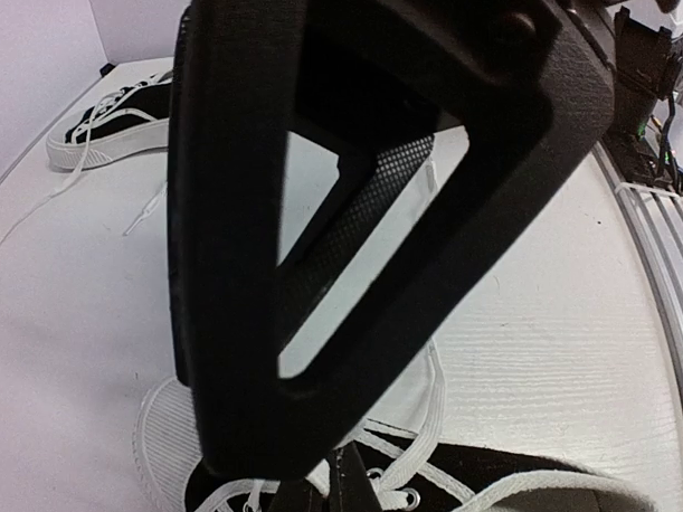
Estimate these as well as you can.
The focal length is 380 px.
The table located at (562, 328) has a depth from the camera of 22.7cm.
Point (434, 113) has a depth from the camera of 8.7cm.
Point (307, 212) has a depth from the camera of 29.4cm.
Point (591, 239) has a depth from the camera of 27.6cm.
Point (271, 88) has a depth from the camera of 3.2cm.
